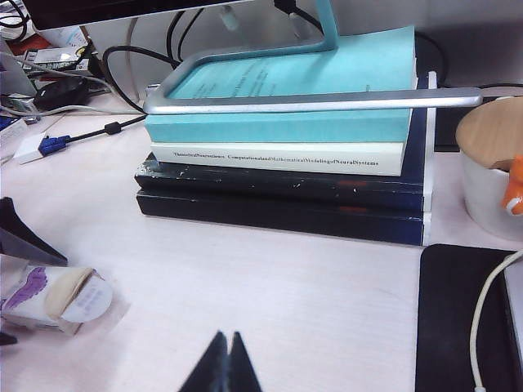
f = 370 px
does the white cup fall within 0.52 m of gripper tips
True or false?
True.
